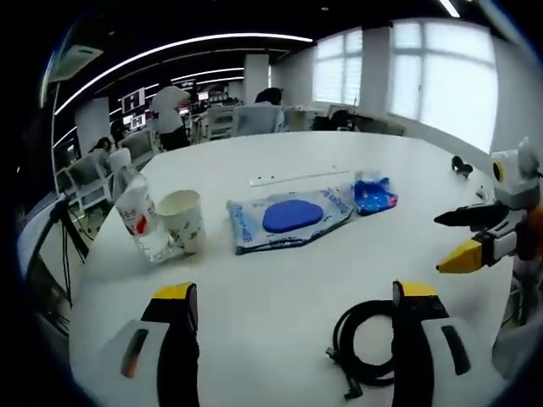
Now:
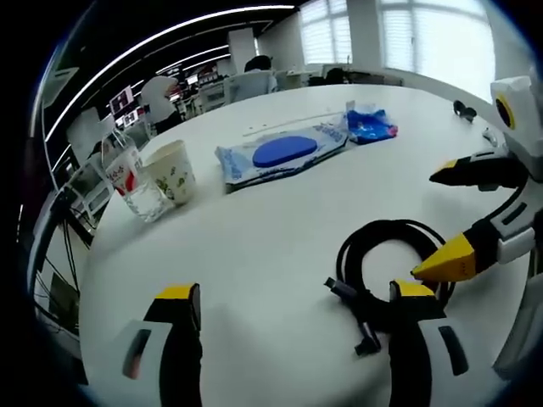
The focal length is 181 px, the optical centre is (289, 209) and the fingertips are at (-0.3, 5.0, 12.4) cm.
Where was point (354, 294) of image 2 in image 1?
[344, 355]
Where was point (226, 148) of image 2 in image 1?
[237, 204]
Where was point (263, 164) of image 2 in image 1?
[273, 229]
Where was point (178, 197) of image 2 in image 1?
[188, 247]
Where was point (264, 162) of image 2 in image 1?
[273, 228]
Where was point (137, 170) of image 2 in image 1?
[150, 215]
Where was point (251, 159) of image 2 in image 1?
[261, 222]
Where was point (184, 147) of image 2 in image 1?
[200, 204]
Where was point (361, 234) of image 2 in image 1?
[355, 310]
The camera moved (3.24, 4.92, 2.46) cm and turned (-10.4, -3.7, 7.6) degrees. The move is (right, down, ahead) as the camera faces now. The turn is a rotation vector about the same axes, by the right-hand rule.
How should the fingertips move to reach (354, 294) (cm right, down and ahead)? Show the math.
In image 1: (344, 355)
Lens distortion: too large to triangulate
Depth ≈ 11.1 cm
Right of the camera ≈ 4.5 cm
Down from the camera ≈ 6.0 cm
Offset = (right, down, depth) - fingertips = (4.5, 6.0, 11.1) - (-0.3, 5.0, 12.4) = (4.8, 1.0, -1.3) cm
Would the fingertips close on that exact spot? maybe
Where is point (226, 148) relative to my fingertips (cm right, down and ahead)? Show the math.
In image 1: (237, 204)
Lens distortion: too large to triangulate
Depth ≈ 29.0 cm
Right of the camera ≈ -11.0 cm
Down from the camera ≈ -10.6 cm
Offset = (right, down, depth) - fingertips = (-11.0, -10.6, 29.0) - (-0.3, 5.0, 12.4) = (-10.7, -15.6, 16.6) cm
Would the fingertips close on that exact spot? no
